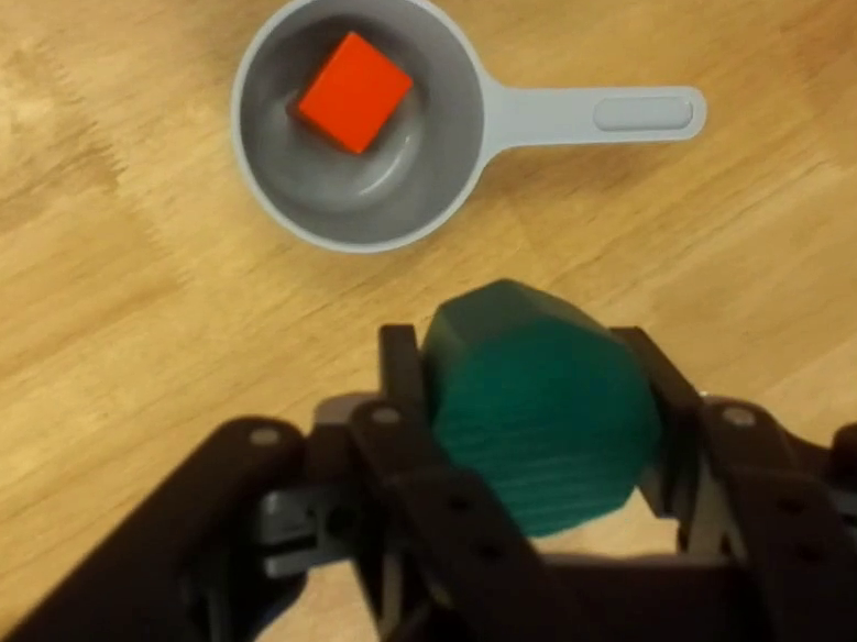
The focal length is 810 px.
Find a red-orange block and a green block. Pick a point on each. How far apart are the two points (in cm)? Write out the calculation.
Red-orange block: pixel (353, 93), depth ~ 27.9 cm
Green block: pixel (542, 401), depth ~ 13.4 cm
Difference across the image ~ 9.2 cm
Depth difference = 27.9 - 13.4 = 14.5 cm
Straight-line distance = sqrt(difference across the image**2 + depth difference**2) = sqrt(9.2**2 + 14.5**2) = 17.2 cm
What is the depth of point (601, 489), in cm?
13.7
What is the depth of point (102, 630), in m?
0.083
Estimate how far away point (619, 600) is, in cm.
9.0
